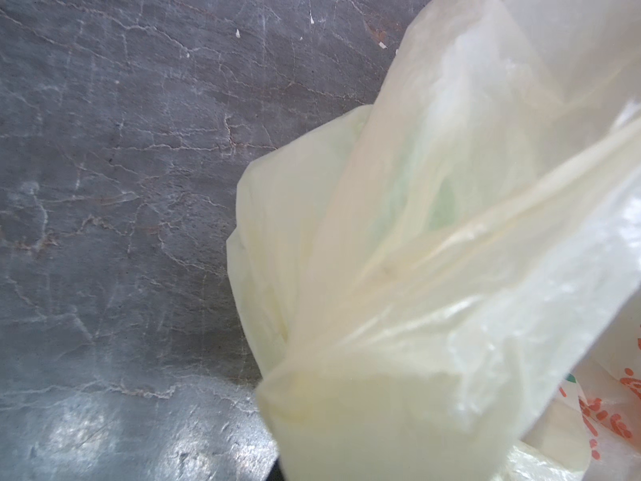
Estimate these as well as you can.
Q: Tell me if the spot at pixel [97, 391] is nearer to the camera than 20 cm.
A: yes
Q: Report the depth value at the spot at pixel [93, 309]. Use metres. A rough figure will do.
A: That's 0.12 m.
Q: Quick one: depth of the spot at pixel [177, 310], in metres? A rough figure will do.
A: Approximately 0.13 m.
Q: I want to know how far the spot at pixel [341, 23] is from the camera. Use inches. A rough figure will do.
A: 7 in or so.
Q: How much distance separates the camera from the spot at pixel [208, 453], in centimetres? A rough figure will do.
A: Approximately 14 cm.
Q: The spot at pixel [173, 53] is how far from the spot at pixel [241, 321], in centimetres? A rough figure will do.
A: ~14 cm
